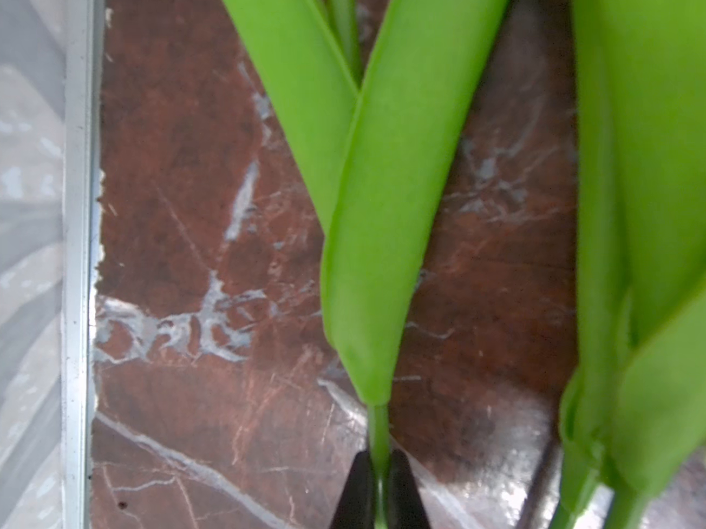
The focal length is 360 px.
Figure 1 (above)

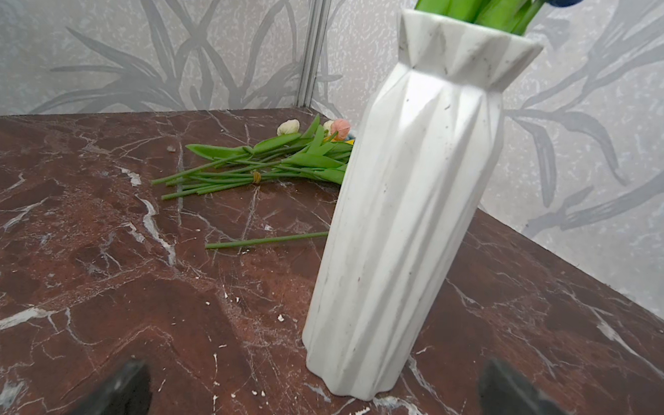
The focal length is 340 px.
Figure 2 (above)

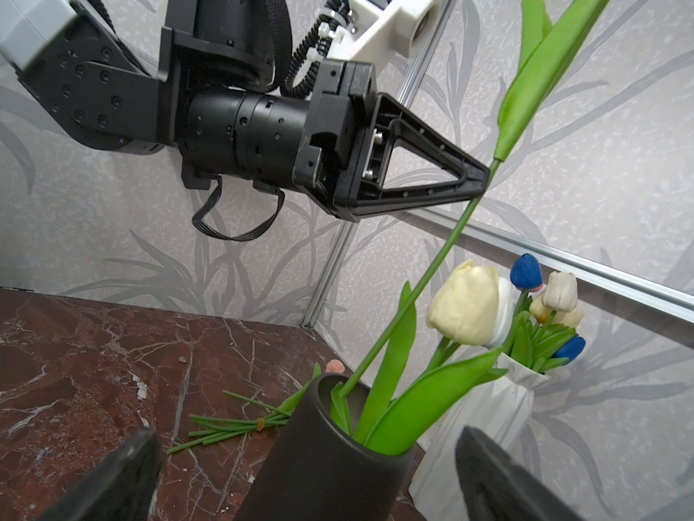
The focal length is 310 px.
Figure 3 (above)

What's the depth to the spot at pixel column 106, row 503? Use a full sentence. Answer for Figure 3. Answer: The spot at pixel column 106, row 503 has a depth from the camera of 6.2 centimeters.
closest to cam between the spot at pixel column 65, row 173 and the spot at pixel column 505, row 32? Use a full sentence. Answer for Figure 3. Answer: Between the spot at pixel column 505, row 32 and the spot at pixel column 65, row 173, the nearer to the camera turns out to be the spot at pixel column 65, row 173.
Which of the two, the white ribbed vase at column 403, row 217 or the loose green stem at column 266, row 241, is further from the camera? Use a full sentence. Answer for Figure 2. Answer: As for the white ribbed vase at column 403, row 217 and the loose green stem at column 266, row 241, the farther away is the loose green stem.
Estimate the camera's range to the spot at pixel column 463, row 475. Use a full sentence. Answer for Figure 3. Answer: The photo places the spot at pixel column 463, row 475 at a depth of 9.6 centimeters.
